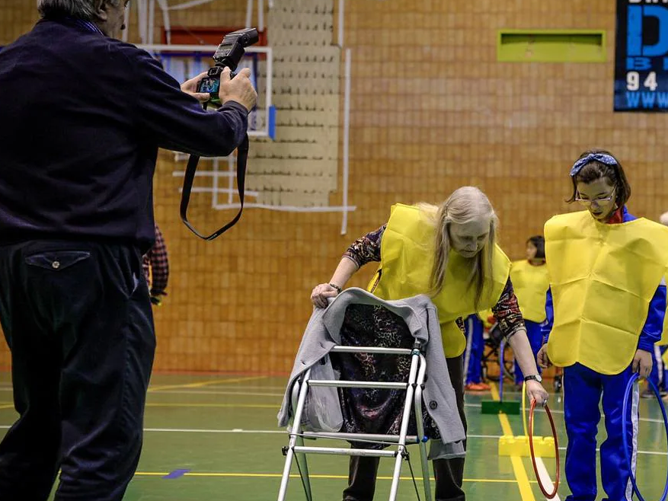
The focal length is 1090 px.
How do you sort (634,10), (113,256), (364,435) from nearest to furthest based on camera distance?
(113,256) < (364,435) < (634,10)

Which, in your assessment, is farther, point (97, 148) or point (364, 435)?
point (364, 435)

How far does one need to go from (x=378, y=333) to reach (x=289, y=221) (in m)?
9.36

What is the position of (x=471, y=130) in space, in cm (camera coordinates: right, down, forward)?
(177, -155, 1400)

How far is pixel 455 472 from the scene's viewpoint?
526 cm

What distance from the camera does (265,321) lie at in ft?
46.5

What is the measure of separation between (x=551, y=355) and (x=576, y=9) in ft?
31.6

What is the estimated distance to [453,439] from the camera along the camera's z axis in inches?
187

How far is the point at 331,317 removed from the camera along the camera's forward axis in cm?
489

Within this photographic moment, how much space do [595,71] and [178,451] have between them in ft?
27.7

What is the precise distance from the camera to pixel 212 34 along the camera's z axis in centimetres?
1430

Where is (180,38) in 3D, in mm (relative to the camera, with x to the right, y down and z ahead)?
(-1980, -2750, 14275)

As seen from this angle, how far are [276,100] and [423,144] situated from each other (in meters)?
1.99

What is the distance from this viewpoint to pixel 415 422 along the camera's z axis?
4.82 meters

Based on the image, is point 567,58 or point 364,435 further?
point 567,58

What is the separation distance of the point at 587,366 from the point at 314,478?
213 cm

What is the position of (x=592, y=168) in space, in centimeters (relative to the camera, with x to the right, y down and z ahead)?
(120, -38, 502)

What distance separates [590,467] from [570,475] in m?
0.10

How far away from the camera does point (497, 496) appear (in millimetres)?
5970

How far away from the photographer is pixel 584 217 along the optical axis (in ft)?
17.1

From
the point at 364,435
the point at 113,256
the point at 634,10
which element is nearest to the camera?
the point at 113,256

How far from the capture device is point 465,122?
46.0 feet
